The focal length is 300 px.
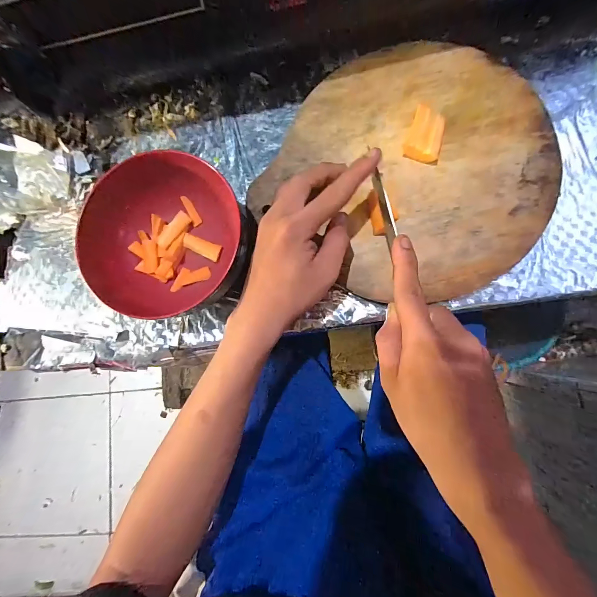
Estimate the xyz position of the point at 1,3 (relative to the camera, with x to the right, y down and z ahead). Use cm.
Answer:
(-21.3, -21.2, 21.6)

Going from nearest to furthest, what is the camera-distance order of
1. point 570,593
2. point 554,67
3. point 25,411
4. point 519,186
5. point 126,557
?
point 570,593 → point 126,557 → point 519,186 → point 554,67 → point 25,411

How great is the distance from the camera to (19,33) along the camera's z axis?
0.231 m

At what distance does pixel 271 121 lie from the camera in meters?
0.316

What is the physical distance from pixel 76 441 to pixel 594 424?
53.86 inches

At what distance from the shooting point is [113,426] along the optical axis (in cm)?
96.5

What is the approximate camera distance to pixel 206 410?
0.781ft

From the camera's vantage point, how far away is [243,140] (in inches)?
12.46

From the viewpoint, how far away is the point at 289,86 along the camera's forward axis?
315 millimetres

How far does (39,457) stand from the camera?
1007mm

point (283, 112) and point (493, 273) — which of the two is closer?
point (493, 273)

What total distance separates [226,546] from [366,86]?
0.467 m

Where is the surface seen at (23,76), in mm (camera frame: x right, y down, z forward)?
(-224, -181, 245)

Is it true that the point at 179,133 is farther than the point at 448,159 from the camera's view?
Yes

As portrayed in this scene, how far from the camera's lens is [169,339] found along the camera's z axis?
303 millimetres

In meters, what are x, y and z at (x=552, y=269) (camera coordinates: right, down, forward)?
(0.228, -0.026, 0.270)

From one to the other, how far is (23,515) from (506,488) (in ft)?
4.744

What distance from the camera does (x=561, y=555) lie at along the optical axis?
182 mm

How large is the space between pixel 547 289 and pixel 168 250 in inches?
13.97

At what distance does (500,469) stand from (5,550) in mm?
1515

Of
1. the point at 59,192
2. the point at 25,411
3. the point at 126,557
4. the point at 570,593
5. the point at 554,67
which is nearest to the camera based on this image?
the point at 570,593

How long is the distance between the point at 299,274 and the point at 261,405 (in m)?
0.175
